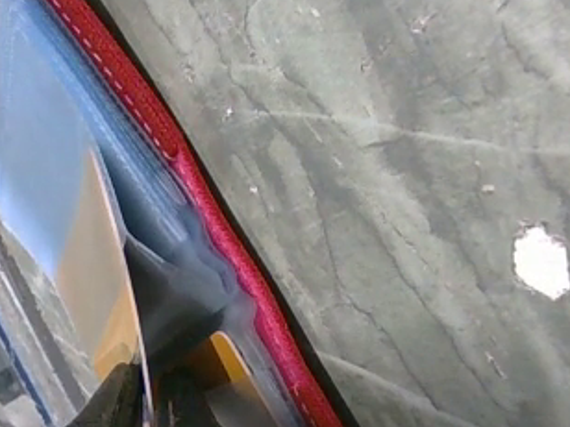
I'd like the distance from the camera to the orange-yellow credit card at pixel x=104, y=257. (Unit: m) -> 0.147 m
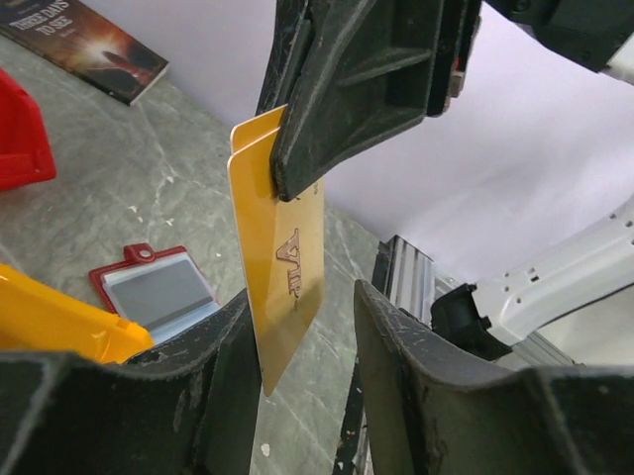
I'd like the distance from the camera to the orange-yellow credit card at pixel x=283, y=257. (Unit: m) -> 0.120 m
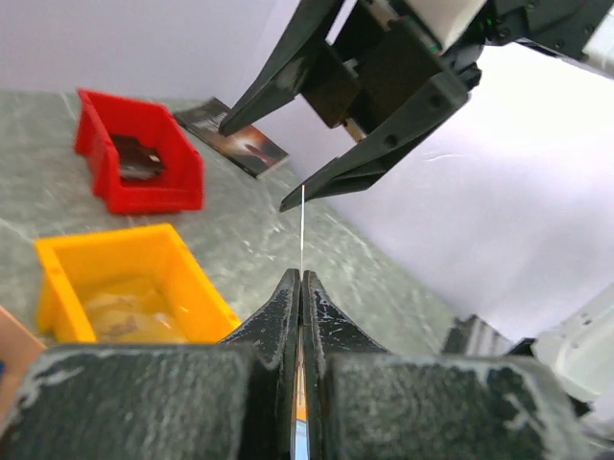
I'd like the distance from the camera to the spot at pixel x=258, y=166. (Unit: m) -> 0.726 m
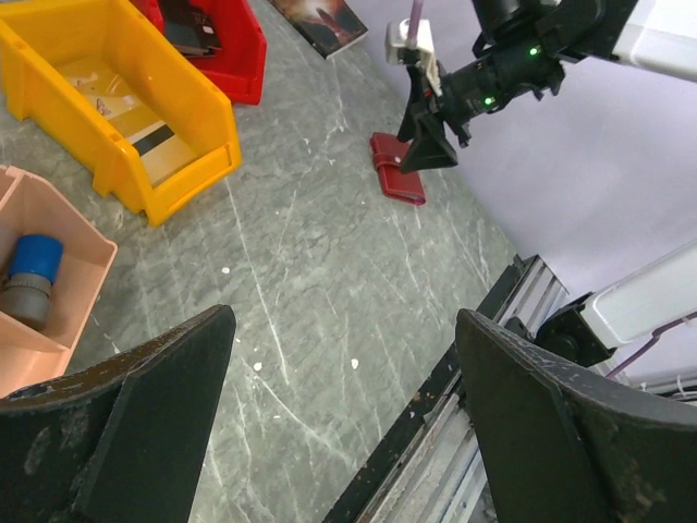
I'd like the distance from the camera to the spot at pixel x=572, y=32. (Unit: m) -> 0.386 m
